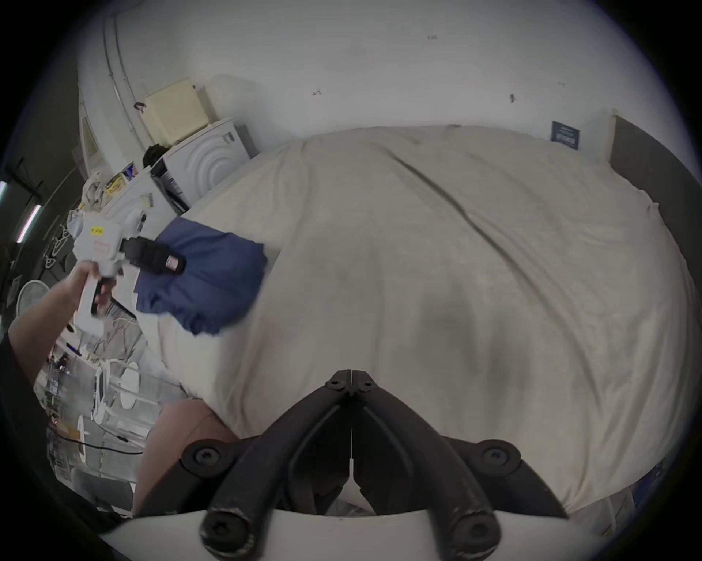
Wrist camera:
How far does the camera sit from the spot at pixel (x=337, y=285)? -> 26.9 centimeters
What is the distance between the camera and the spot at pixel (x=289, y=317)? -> 25.9 centimeters
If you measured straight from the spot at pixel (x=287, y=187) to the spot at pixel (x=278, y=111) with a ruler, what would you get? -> 95.1 centimeters
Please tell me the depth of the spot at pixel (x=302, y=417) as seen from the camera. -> 6.5 centimeters
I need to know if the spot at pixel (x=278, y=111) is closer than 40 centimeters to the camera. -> No
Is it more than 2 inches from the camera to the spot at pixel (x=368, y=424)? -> Yes
